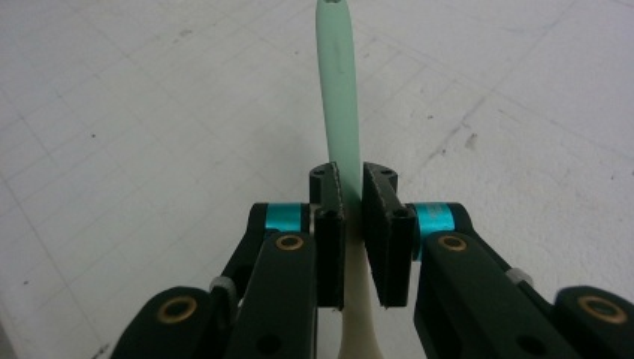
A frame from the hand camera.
The spot at pixel (531, 42): more than 3 in from the lens or not?
Answer:
yes
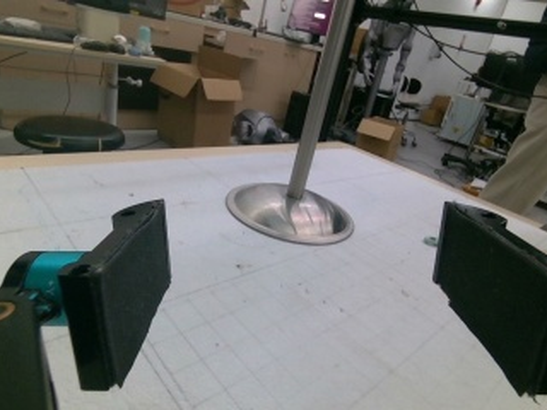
The spot at pixel (98, 135): more than 20 in from the lens or not?
Answer:
yes
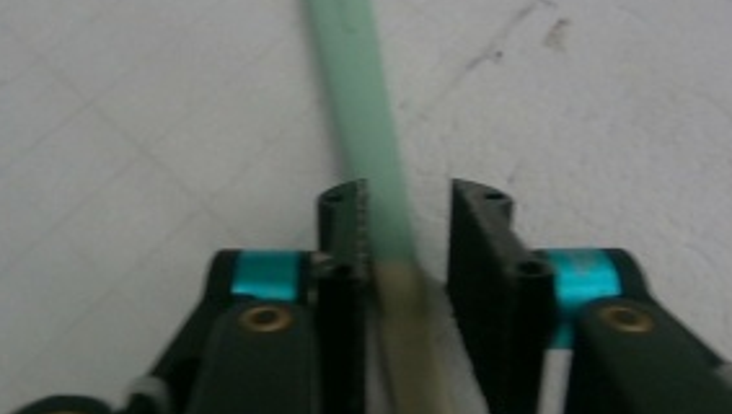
The handle at (360, 65): more than 2 in from the lens or not?
Answer:
yes
